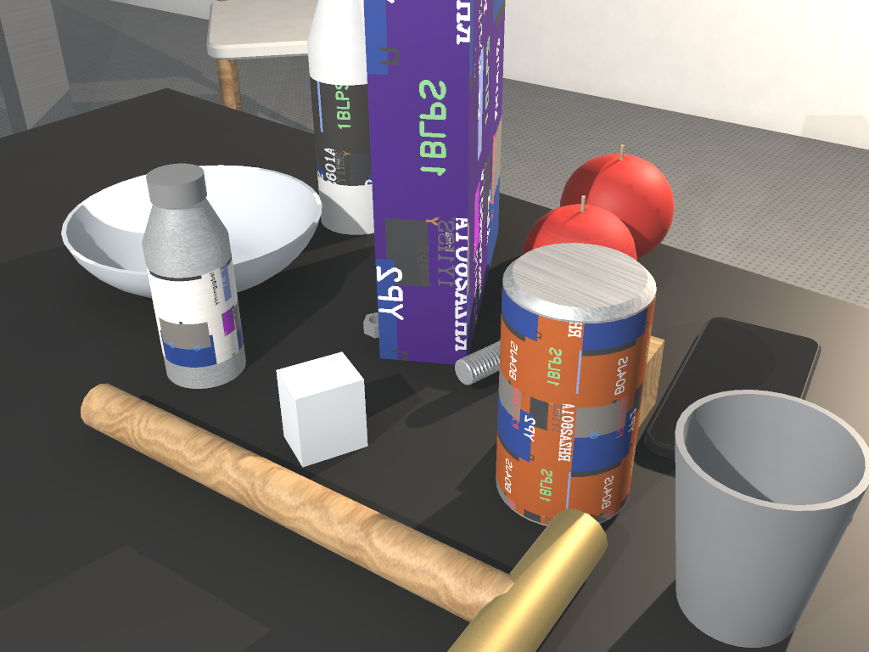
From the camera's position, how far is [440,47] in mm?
465

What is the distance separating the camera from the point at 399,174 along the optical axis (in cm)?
50.5

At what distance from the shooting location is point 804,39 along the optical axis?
258.2 centimetres

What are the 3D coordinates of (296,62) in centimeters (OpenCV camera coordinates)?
(-49.1, -93.9, 336.1)

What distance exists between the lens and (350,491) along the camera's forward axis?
471 millimetres

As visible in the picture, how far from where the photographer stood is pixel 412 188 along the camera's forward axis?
50.8 cm

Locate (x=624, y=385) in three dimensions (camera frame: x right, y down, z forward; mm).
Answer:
(81, 26, 405)

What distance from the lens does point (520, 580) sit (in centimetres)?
38.6

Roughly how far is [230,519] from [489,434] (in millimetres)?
143

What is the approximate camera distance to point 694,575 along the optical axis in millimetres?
382

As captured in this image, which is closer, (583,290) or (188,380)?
(583,290)

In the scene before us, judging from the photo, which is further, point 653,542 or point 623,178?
point 623,178

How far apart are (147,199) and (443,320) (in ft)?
0.926

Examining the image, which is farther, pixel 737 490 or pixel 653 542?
pixel 653 542

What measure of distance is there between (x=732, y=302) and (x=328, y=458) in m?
0.297

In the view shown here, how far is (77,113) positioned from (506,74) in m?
1.383

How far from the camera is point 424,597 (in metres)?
0.400
